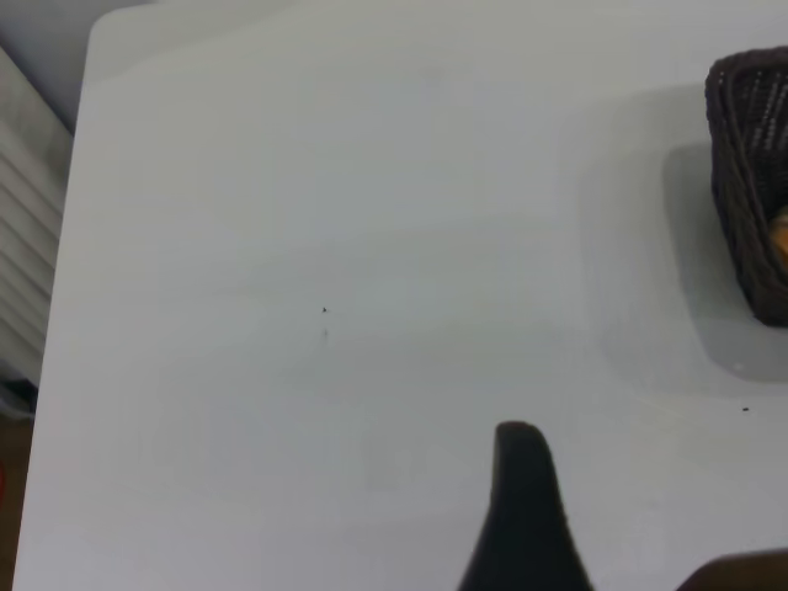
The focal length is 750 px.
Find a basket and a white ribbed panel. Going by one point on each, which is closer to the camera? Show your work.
Basket: pixel (752, 186), depth ≈ 45.9 cm
White ribbed panel: pixel (25, 235), depth ≈ 107.8 cm
Depths: 45.9 < 107.8
Closer: basket
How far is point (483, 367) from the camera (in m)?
0.527
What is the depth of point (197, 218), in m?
0.615
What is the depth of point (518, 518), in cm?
9.4
